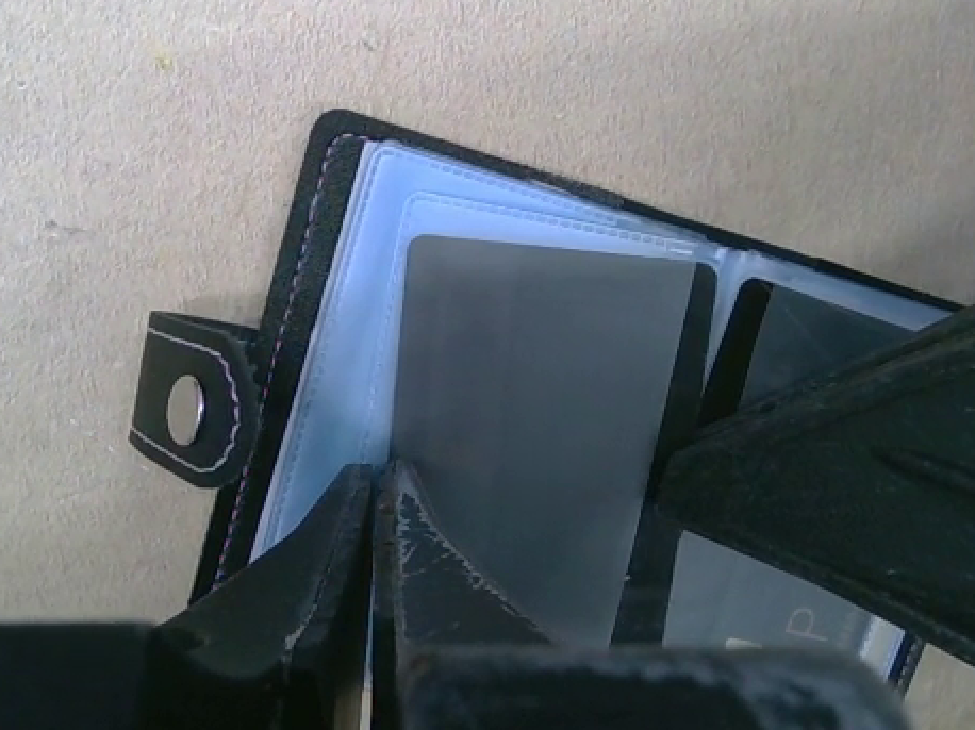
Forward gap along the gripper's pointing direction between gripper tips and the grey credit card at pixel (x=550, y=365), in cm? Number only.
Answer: 1.7
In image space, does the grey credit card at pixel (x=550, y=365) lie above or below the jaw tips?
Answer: above
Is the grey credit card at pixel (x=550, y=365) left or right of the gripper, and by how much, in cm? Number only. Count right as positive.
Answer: +3.2
